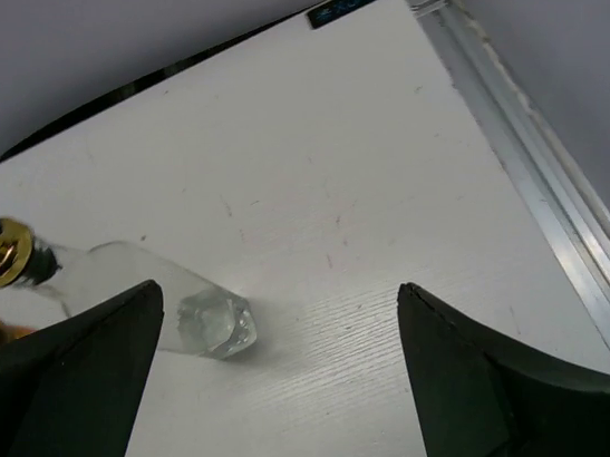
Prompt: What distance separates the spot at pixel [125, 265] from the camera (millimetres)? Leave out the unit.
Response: 271

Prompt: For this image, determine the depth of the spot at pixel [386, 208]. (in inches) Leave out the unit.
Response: 17.3

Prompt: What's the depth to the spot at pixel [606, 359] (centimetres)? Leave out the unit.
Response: 34.1

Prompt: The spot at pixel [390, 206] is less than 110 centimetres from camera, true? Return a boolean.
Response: True

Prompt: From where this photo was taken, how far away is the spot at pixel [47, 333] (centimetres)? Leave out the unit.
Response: 9.3

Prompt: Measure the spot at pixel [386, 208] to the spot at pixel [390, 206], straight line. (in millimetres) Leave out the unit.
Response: 5

